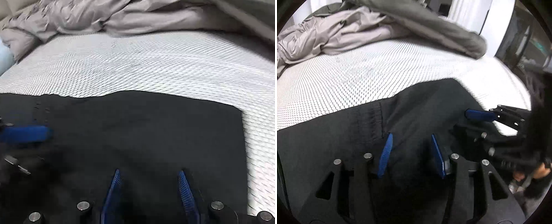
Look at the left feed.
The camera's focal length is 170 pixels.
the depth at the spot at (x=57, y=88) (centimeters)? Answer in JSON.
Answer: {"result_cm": 35.3}
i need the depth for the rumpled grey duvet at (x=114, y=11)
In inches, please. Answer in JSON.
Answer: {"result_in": 21.6}
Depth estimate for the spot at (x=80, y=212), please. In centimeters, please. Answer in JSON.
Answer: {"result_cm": 6.3}
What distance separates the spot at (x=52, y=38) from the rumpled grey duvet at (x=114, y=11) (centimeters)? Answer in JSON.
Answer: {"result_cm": 38.3}
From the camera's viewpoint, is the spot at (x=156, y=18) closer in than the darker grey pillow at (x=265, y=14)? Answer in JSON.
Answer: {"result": false}
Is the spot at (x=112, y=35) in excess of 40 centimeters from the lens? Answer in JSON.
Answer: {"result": true}
